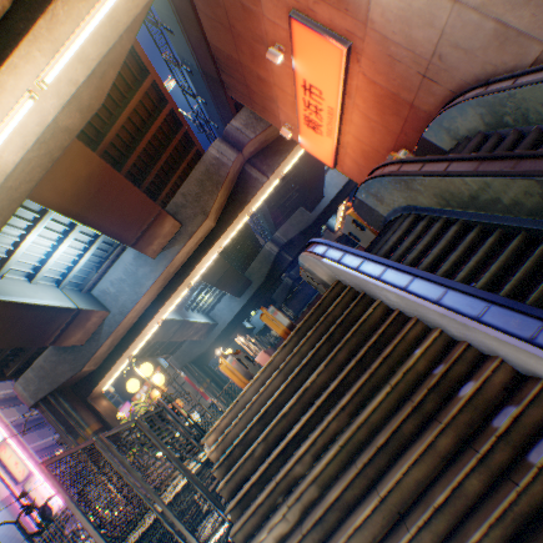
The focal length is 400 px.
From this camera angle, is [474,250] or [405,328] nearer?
[405,328]

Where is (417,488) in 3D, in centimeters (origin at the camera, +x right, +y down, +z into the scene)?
(151, 231, 442)

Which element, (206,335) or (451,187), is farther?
(206,335)

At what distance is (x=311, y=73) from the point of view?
10876 millimetres

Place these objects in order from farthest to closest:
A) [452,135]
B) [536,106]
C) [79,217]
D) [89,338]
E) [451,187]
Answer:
1. [89,338]
2. [79,217]
3. [452,135]
4. [536,106]
5. [451,187]

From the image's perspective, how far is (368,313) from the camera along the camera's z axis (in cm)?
650

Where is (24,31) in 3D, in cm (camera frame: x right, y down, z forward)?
(-407, -394, 617)

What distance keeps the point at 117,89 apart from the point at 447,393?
42.0 feet

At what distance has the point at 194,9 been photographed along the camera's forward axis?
42.1ft

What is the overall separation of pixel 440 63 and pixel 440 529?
7744mm

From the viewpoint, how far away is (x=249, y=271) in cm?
4052

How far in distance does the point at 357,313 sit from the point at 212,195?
13.3 metres

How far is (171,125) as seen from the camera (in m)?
16.1

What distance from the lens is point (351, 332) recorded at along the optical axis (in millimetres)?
6458

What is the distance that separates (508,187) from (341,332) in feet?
10.2

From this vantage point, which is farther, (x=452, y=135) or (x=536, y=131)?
(x=452, y=135)

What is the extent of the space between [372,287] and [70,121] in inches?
297

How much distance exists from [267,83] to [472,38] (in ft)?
25.3

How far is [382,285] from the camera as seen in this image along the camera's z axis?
221 inches

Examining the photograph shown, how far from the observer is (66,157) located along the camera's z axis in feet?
33.9

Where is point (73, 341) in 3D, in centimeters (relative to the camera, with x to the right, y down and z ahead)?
(-915, 323, 1735)

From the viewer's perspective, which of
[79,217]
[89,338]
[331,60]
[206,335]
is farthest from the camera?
[206,335]

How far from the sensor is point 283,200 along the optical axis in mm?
35667
